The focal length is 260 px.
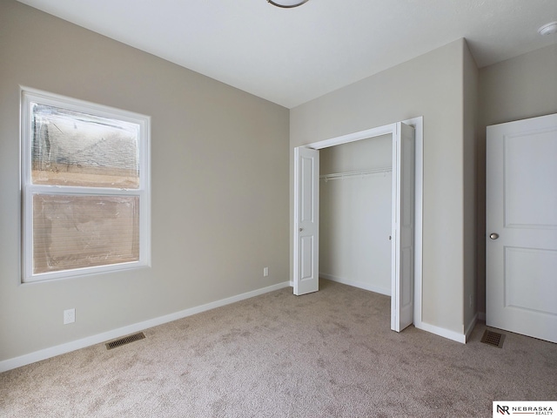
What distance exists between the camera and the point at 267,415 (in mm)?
1639

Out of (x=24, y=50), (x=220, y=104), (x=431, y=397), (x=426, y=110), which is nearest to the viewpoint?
(x=431, y=397)

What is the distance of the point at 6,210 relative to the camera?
2086 mm

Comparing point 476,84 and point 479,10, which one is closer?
point 479,10

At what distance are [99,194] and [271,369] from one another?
2.27 meters

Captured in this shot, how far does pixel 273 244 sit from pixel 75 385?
2700 mm

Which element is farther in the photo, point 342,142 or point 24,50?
point 342,142

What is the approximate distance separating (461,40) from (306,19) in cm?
153

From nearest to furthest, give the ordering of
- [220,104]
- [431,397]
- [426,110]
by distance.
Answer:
[431,397] < [426,110] < [220,104]

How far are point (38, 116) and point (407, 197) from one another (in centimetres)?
356

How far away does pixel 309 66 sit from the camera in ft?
10.1

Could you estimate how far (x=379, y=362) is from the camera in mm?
2188

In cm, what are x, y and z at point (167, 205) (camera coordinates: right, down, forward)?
(-125, -4, 296)

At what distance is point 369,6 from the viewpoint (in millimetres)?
2143

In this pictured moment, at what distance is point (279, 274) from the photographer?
13.8 ft

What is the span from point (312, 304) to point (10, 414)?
282 cm

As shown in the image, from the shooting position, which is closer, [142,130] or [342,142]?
[142,130]

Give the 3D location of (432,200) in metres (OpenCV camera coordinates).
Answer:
(1.60, -0.09, 2.75)

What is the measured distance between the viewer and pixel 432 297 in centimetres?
275

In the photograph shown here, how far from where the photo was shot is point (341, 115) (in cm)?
361

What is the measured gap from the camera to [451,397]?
1781 millimetres

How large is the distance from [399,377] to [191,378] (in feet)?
5.15

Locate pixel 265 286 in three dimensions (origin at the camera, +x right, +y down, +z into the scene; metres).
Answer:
(-0.19, 1.17, 3.99)
